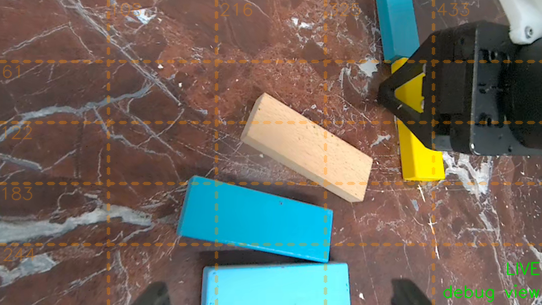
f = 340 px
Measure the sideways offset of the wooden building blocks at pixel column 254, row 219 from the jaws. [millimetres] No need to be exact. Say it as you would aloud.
Left: fourteen millimetres.
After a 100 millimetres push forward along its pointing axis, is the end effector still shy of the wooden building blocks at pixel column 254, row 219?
No.
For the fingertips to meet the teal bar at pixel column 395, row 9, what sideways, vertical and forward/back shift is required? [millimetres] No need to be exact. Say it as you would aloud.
Right: ninety-nine millimetres / up: twenty-six millimetres / forward: two hundred twenty-nine millimetres.
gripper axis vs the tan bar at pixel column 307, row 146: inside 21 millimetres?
No.
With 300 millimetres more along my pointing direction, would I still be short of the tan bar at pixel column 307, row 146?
No.
